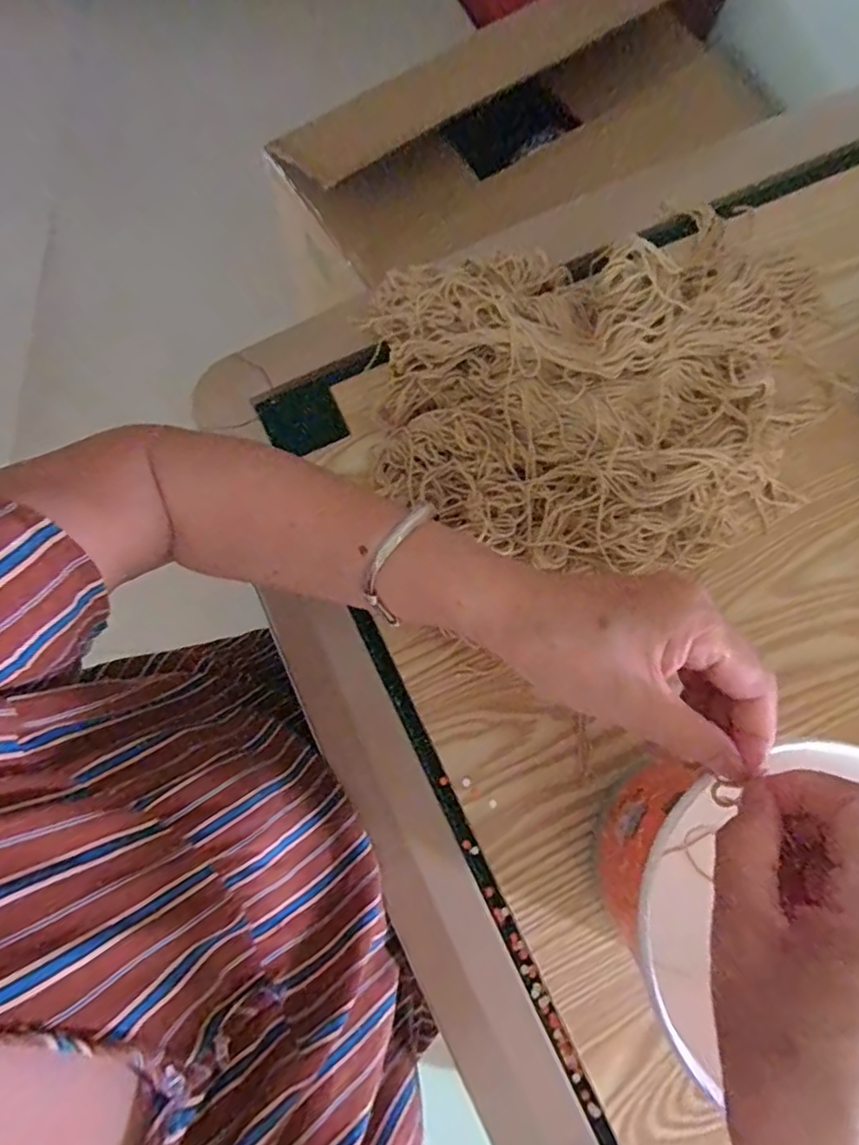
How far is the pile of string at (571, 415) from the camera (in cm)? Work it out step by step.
Opposite edges: (388, 385), (828, 385)
Actual size ≈ 30.4 cm
Apparent size = 828 - 388 = 440 px
Focal length ≈ 600 px
Depth = focal length · actual size / apparent size = 600 · 30.4 / 440 = 41.5 cm
